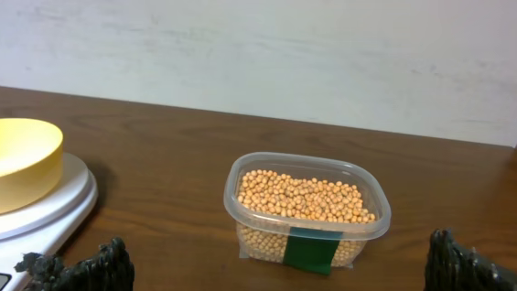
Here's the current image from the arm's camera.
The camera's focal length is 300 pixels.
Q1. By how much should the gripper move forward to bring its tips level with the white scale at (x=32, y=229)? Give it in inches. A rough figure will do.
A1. Looking down the gripper's axis, the fingertips are behind the white scale by 6 inches.

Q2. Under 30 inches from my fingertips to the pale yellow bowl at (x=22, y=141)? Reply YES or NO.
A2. YES

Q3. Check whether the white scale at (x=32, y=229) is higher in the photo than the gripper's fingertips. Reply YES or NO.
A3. YES.

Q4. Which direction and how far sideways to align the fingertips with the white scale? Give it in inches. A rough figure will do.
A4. The TCP must translate sideways to align with the white scale, by 8 inches to the left.

